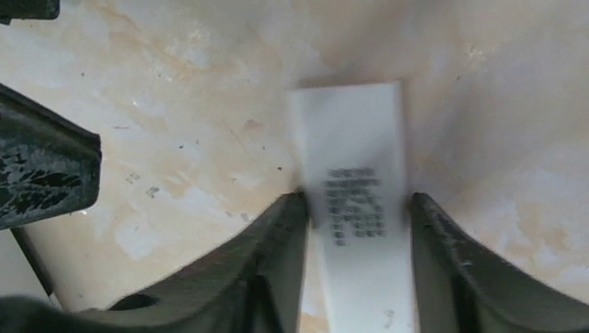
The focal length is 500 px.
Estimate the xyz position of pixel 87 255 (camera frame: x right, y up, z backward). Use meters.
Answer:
(-0.066, -0.029, -0.176)

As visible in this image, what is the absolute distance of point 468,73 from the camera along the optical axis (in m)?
0.126

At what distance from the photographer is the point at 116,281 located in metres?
0.180

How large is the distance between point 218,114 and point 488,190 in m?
0.081

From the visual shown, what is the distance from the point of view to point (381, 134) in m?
0.137

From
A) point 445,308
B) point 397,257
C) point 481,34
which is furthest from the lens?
point 397,257

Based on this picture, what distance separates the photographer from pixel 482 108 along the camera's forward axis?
13.0 centimetres

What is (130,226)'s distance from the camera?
16.8 cm

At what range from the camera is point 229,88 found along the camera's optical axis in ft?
0.454

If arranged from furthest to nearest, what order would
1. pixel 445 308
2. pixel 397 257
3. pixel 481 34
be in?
pixel 397 257 > pixel 481 34 > pixel 445 308

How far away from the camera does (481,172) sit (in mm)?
139

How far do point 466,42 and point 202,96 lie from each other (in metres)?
0.072

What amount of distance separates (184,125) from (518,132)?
3.68 inches

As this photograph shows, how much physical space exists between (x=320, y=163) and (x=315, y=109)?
17 millimetres

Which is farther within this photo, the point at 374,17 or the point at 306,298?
the point at 306,298

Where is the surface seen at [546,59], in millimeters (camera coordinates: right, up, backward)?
(65, 27, -121)

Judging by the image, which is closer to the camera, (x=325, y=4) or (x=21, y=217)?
(x=21, y=217)

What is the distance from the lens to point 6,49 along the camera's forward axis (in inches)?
5.62

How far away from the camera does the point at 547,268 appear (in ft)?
0.503

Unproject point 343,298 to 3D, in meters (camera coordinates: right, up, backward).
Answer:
(0.017, -0.044, -0.170)

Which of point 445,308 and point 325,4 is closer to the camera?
point 445,308

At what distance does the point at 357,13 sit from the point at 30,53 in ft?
0.288

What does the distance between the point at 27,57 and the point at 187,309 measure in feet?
0.339
